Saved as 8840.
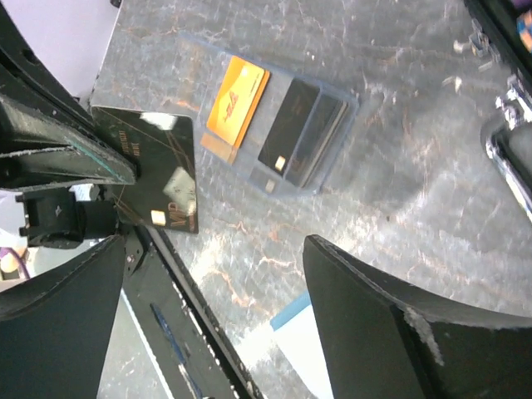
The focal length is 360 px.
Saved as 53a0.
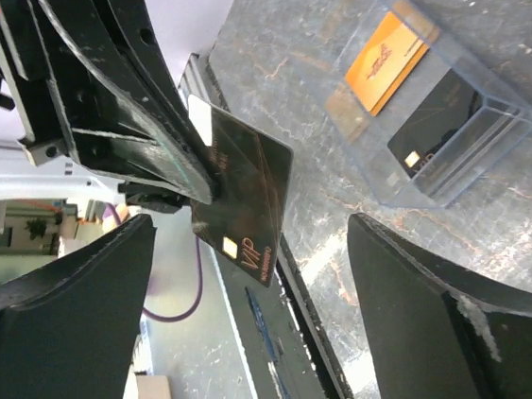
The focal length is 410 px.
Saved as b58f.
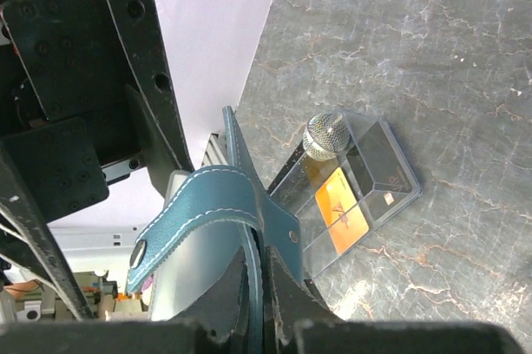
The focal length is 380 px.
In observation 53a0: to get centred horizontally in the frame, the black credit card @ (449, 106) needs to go left.
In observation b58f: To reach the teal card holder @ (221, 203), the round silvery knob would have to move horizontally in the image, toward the left.
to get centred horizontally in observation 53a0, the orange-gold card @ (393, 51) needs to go left.
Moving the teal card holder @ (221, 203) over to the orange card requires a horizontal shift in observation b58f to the right.
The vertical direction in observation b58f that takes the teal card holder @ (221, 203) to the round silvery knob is up.
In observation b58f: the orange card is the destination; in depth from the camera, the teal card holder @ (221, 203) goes farther
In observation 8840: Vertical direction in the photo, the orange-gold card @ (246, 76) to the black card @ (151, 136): down.
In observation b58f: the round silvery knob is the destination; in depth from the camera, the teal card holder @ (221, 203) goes farther
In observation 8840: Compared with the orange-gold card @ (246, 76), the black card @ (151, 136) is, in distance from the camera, closer.
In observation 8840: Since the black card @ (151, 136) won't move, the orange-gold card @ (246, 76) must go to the left in the image to meet it.
